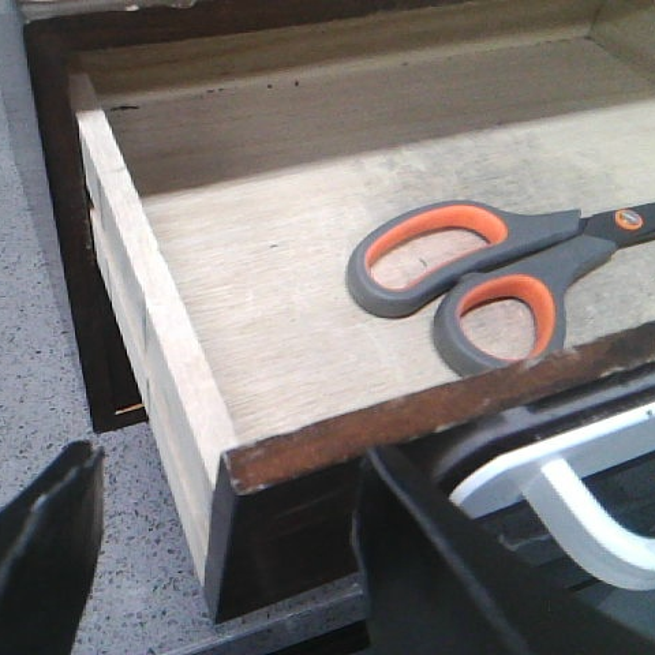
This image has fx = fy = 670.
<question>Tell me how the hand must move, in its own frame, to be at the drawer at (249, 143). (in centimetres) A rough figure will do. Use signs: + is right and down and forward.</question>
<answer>[+1, -3, +22]</answer>
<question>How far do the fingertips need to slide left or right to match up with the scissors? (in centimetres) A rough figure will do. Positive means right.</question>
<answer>+11</answer>
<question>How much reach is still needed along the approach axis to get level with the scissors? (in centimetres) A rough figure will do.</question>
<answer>15</answer>
